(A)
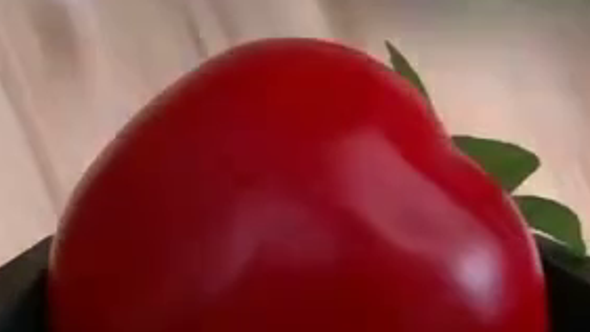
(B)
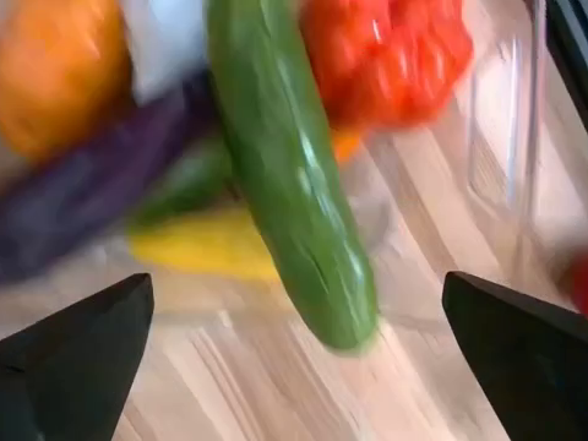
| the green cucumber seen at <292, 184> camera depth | 15 centimetres |
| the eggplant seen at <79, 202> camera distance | 16 centimetres |
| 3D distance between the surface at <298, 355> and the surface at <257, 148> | 16 centimetres |
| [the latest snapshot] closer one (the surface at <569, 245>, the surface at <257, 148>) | The surface at <257, 148> |
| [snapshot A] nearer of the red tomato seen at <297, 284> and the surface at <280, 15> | The red tomato seen at <297, 284> |
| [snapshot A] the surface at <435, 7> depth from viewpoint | 31 centimetres |
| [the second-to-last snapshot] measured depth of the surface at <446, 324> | 7 centimetres |
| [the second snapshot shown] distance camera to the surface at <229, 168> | 22 centimetres |
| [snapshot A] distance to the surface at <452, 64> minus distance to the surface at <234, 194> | 23 centimetres |
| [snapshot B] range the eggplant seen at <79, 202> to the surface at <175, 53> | 8 centimetres |
